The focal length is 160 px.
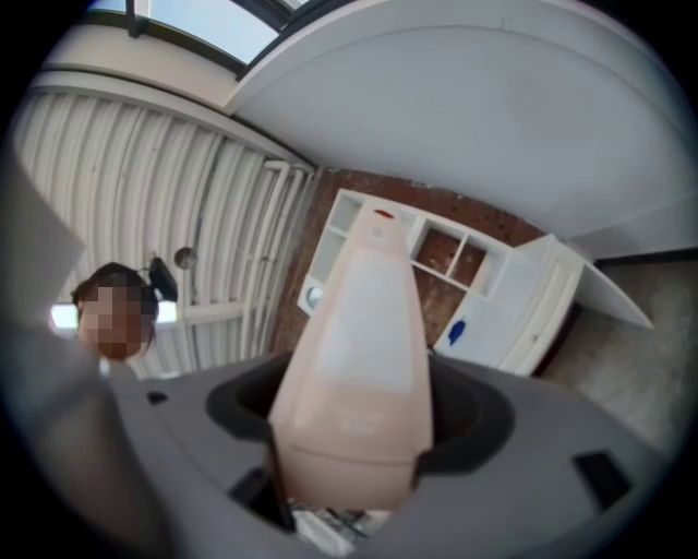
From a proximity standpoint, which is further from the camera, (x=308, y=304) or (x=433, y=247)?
(x=308, y=304)

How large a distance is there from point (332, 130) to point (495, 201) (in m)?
1.146

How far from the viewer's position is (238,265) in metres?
1.747

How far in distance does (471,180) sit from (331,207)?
122.5cm

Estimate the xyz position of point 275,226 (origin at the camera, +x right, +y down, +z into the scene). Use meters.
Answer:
(-0.836, -0.534, 1.656)

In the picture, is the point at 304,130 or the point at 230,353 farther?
the point at 230,353

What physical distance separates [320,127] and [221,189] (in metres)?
1.116

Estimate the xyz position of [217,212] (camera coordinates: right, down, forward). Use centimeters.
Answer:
(-132.8, -62.4, 129.8)

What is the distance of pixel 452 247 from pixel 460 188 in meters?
0.407

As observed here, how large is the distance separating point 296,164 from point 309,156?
0.211 meters

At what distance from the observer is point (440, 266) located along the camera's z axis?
3.525 feet

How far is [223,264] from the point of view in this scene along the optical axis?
5.193 ft

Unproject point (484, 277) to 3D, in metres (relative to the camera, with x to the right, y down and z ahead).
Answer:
(0.819, 0.014, 0.857)

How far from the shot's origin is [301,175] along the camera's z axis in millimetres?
1401

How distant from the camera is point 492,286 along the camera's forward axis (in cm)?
67.3

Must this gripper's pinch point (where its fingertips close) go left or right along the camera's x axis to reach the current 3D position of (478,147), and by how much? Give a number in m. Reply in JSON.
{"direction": "right", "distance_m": 0.555}

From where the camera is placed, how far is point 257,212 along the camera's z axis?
159.5cm

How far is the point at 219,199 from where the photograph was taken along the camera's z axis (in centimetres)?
125.5

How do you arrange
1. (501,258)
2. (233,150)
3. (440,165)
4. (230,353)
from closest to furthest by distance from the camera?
(501,258) → (440,165) → (233,150) → (230,353)

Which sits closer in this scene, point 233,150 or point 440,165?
point 440,165

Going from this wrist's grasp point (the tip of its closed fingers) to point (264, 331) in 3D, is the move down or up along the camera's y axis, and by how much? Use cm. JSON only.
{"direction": "down", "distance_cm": 69.3}

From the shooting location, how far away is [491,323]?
2.679 ft

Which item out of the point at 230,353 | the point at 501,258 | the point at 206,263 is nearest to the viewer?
the point at 501,258

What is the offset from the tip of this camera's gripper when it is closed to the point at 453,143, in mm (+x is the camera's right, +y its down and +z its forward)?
(471, -661, 458)

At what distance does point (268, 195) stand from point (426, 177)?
1593 millimetres

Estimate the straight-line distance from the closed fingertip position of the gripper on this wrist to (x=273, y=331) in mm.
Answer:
2410

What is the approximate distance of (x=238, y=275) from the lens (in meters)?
1.797
